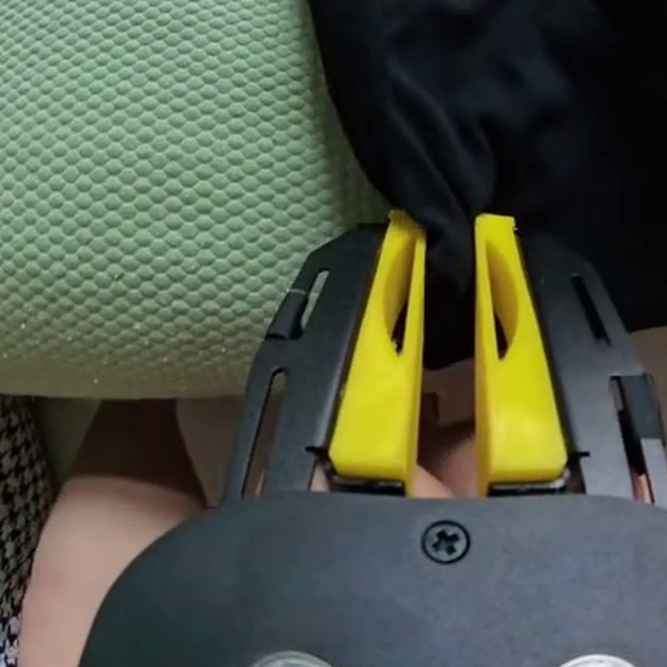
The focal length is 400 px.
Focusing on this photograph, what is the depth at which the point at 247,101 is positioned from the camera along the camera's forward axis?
15.2 cm

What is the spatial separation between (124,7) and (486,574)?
0.23 m

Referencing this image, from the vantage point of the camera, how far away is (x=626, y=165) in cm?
16.7

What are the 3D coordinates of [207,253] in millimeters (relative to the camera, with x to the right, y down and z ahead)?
(-52, -30, 163)

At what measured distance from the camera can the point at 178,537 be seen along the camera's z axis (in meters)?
0.06

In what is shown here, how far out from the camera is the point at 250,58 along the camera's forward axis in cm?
14.9

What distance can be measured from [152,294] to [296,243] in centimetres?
6.4

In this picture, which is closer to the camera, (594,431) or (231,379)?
(594,431)

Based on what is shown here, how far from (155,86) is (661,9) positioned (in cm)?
27.0

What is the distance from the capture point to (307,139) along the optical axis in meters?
0.16

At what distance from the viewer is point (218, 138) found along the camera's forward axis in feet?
0.50

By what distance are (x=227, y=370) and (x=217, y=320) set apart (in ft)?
0.10

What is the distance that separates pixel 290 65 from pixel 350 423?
0.15m

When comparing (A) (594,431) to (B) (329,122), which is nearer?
(A) (594,431)

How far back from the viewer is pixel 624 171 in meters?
0.17

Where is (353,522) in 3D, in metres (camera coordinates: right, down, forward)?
(0.002, 0.028, 0.058)

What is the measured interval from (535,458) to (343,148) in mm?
142

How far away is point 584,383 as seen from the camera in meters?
0.07

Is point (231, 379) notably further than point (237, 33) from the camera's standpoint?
Yes

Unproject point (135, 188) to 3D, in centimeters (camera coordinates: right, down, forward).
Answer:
(-8.4, -5.3, 15.3)

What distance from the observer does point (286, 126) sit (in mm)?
157
